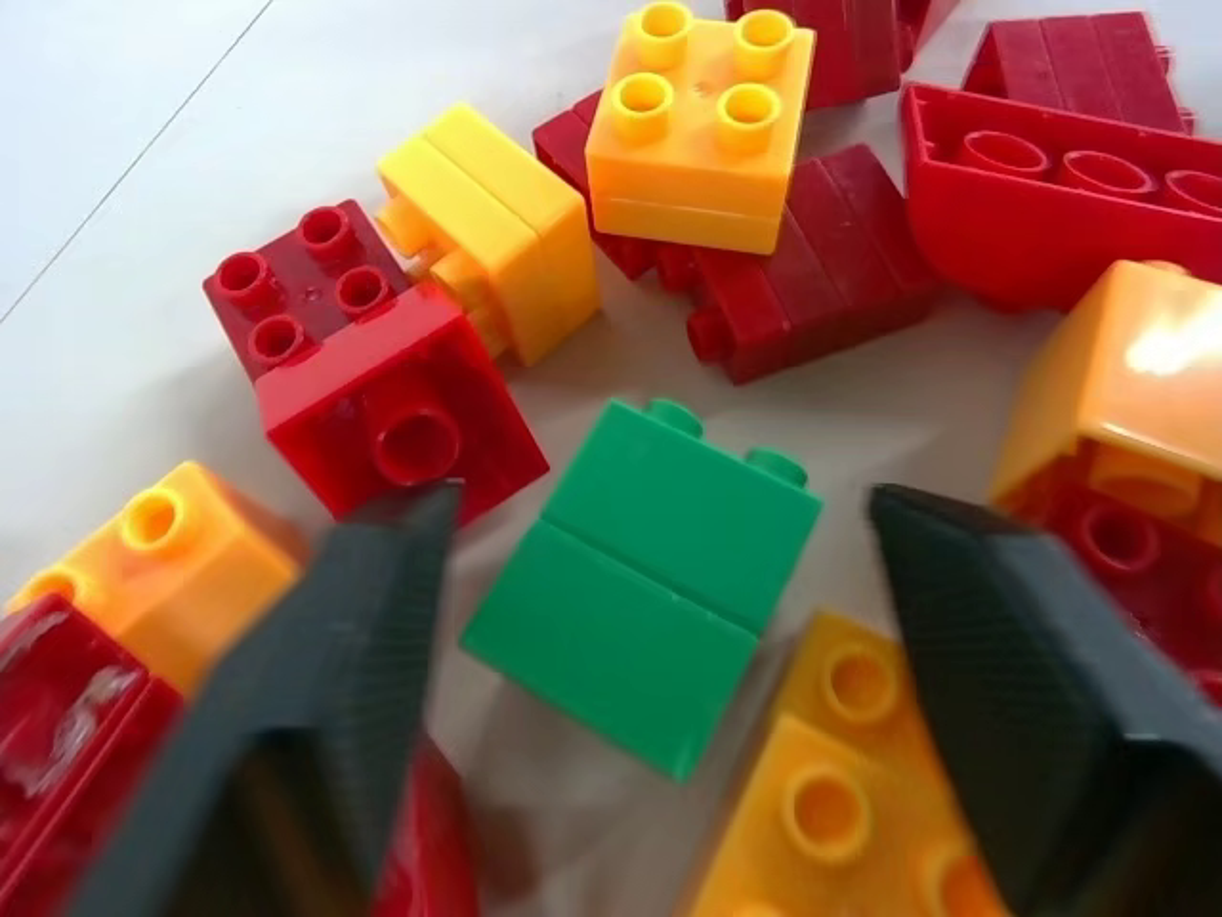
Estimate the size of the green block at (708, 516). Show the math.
True span ≈ 3.1 cm
Edge pixels: (580, 447), (795, 564)
Span in the image = √((795 - 580)² + (564 - 447)²) = 245 px
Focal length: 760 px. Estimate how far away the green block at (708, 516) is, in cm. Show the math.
Depth = focal length · true span / span in the image = 760 · 3.1 / 245 = 9.6 cm
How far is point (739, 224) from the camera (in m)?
0.115
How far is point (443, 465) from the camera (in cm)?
10.6
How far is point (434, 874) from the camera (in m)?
0.079
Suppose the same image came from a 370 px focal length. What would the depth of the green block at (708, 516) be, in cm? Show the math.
Depth = focal length · true span / span in the image = 370 · 3.1 / 245 = 4.7 cm
